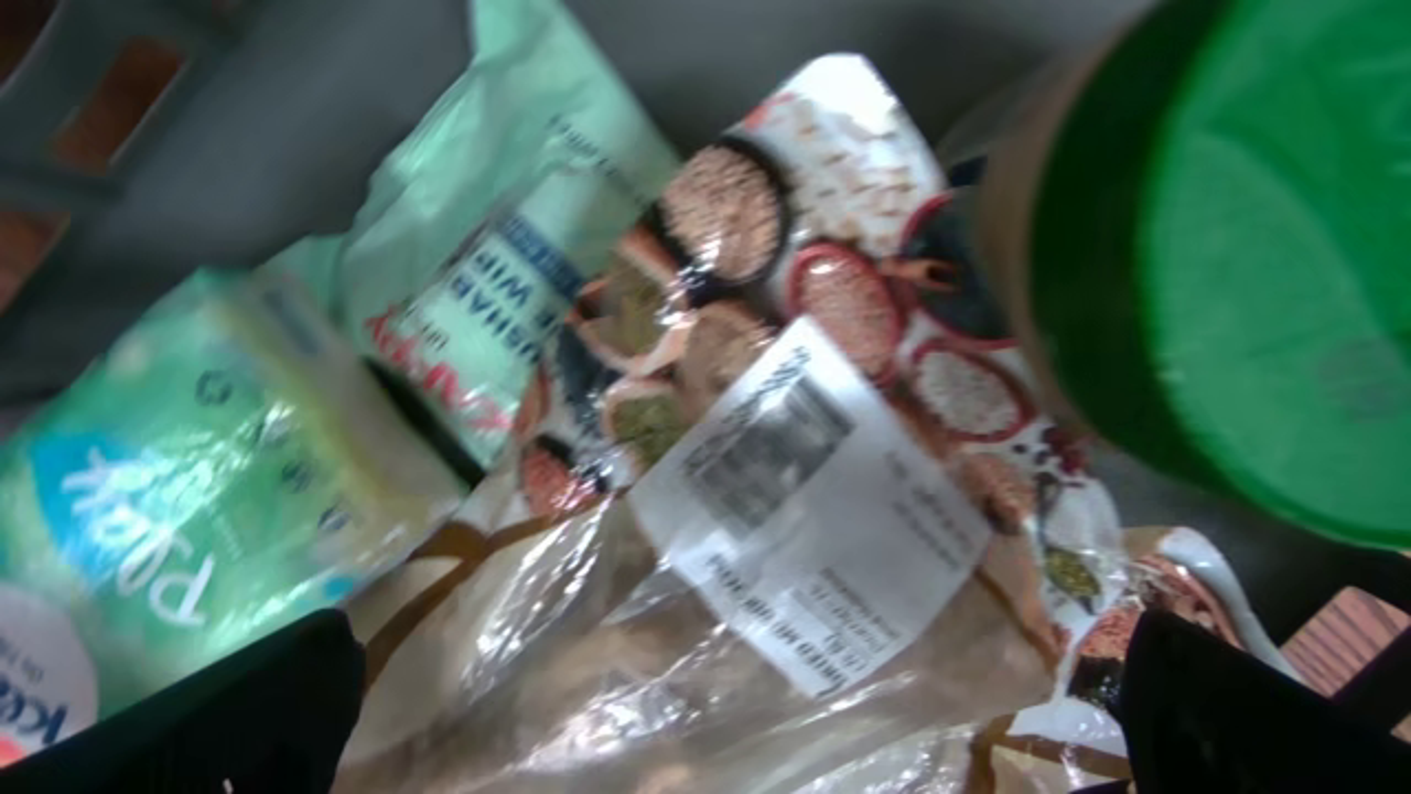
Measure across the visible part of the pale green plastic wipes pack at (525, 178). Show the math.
Physical span ≈ 6.3 cm
Opposite edges: (384, 358), (611, 70)
Apparent span = √((611 - 384)² + (358 - 70)²) = 367 px
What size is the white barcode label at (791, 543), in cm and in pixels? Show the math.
Physical span ≈ 4.0 cm
Opposite edges: (719, 616), (905, 430)
Apparent span = √((905 - 719)² + (616 - 430)²) = 263 px
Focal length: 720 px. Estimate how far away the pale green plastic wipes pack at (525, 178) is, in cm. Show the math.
Distance from the camera = focal length × physical span / apparent span = 720 × 6.3 / 367 = 12.4 cm
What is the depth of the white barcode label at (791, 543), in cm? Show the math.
Distance from the camera = focal length × physical span / apparent span = 720 × 4.0 / 263 = 11.0 cm
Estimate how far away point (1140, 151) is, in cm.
6.8
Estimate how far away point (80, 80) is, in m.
0.111
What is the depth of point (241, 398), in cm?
10.4
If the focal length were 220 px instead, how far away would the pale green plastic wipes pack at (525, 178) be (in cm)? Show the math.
Distance from the camera = focal length × physical span / apparent span = 220 × 6.3 / 367 = 3.8 cm
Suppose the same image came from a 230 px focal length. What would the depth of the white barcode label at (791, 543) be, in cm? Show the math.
Distance from the camera = focal length × physical span / apparent span = 230 × 4.0 / 263 = 3.5 cm
